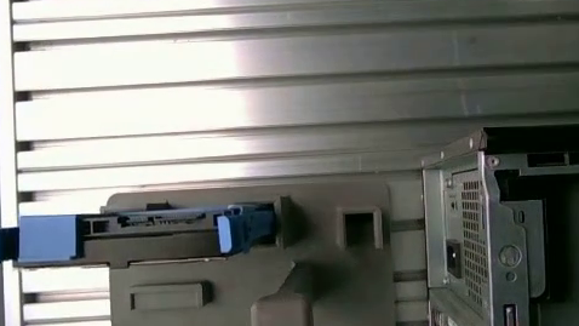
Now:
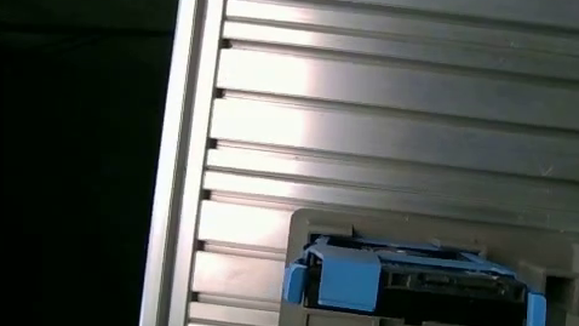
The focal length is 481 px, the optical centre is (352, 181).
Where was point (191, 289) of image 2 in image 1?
[23, 291]
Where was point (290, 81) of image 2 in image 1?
[87, 73]
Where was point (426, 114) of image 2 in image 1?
[225, 81]
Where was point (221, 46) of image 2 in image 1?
[14, 50]
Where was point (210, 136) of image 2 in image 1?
[17, 139]
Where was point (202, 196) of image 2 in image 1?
[20, 199]
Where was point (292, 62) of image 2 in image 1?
[86, 53]
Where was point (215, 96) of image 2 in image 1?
[16, 99]
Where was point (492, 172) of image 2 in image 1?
[298, 126]
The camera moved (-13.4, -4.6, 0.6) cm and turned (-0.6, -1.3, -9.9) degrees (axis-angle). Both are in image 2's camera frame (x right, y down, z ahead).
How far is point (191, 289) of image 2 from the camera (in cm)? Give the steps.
Match in image 1: (23, 291)
Lens distortion: small
Corrected for the turn = (23, 291) rotated by (0.6, 1.3, 9.9) degrees = (26, 228)
Shift in x = 26 − 191 = -165 px
Pixels from centre = 26 − 352 = -326 px
Depth = (focal length × move right − pixels from centre × move ahead) / shift = (481 × (-13.4) − (-326) × 0.6) / (-165) = (-6445.4 − (-195.6)) / (-165) = -6249.8 / (-165) = 37.9 cm
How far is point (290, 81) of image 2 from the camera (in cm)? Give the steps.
Match in image 1: (87, 73)
Lens distortion: small
Corrected for the turn = (87, 73) rotated by (0.6, 1.3, 9.9) degrees = (123, 26)
Shift in x = 123 − 290 = -167 px
Pixels from centre = 123 − 352 = -229 px
Depth = (focal length × move right − pixels from centre × move ahead) / shift = (481 × (-13.4) − (-229) × 0.6) / (-167) = (-6445.4 − (-137.4)) / (-167) = -6308 / (-167) = 37.8 cm
